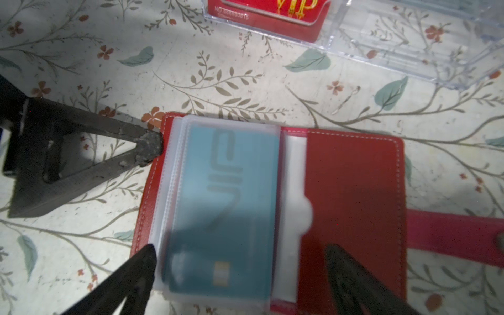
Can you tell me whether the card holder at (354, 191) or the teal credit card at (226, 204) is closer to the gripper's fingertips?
The teal credit card

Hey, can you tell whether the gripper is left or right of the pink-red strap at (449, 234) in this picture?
Left

